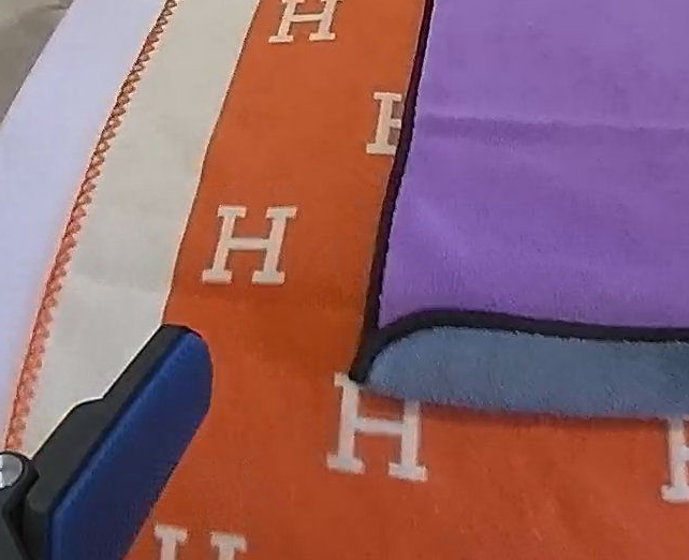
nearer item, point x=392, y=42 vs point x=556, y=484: Point x=556, y=484
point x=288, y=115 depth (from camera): 39.0 cm
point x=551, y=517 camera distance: 26.8 cm
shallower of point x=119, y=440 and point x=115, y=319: Point x=119, y=440
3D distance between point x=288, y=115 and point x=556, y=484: 25.6 cm
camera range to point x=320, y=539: 28.2 cm
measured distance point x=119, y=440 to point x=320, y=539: 21.3 cm
